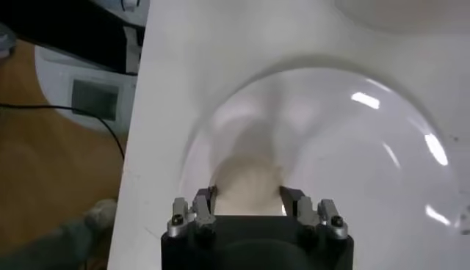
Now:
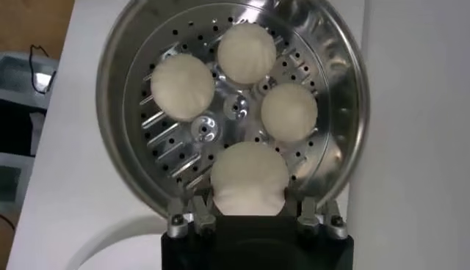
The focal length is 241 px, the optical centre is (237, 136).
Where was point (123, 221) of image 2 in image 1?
[265, 65]
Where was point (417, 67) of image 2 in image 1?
out of view
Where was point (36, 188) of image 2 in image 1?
[156, 18]
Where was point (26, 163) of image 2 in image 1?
[123, 82]
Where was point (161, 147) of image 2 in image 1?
out of view
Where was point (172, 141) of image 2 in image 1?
out of view
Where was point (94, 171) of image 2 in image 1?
out of view
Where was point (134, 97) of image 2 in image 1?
out of view
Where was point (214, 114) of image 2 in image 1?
out of view
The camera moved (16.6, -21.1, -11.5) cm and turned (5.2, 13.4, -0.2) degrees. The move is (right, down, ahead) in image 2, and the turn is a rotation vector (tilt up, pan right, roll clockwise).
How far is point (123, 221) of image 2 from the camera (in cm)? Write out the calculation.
In image 1: (265, 65)
Lens distortion: small
Without the rotation = (265, 65) rotated by (-5.2, -13.4, 0.2) degrees = (209, 88)
Shift in y = 88 - 221 = -133 px
Pixels from centre = 88 - 136 = -48 px
Depth = (focal length * move down - pixels from centre * move ahead) / shift = (241 * (-21.1) - (-48) * (-11.5)) / (-133) = (-5085.1 - 552) / (-133) = -5637.1 / (-133) = 42.4 cm
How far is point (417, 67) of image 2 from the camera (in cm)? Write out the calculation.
In image 1: out of view, so can't triangulate
Depth by eye: about 52.6 cm
